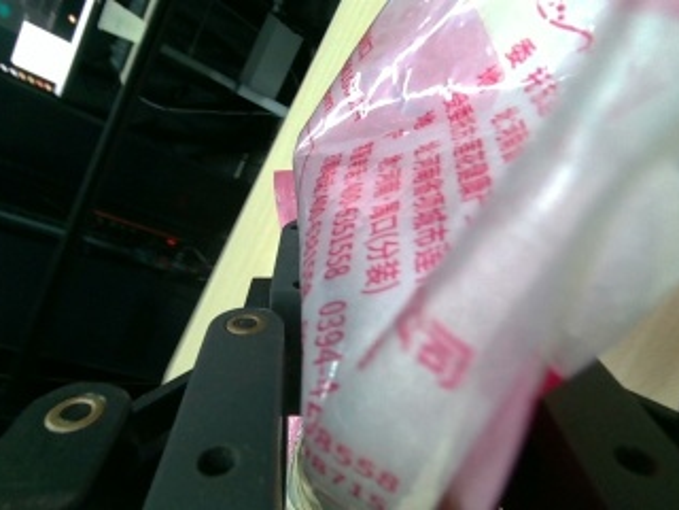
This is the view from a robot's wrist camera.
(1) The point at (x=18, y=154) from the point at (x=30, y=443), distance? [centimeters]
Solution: 227.2
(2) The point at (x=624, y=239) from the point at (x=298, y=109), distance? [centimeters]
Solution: 41.6
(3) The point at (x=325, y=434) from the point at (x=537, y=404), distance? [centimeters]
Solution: 3.2
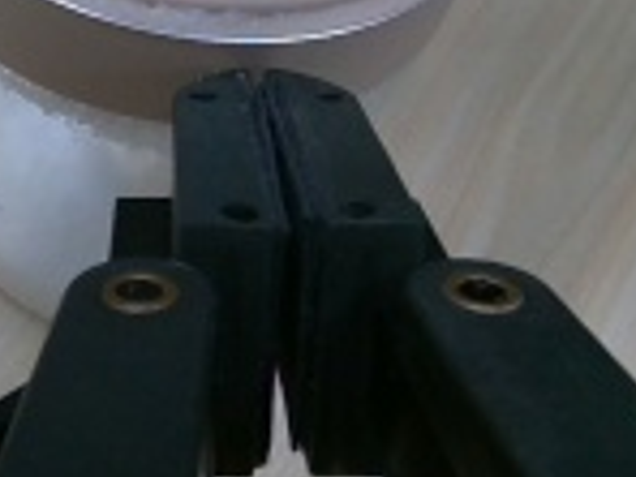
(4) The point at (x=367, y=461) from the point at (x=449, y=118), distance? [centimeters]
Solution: 14.4
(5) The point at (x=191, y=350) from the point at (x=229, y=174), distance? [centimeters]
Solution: 2.5
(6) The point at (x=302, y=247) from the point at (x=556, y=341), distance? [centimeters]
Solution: 2.3
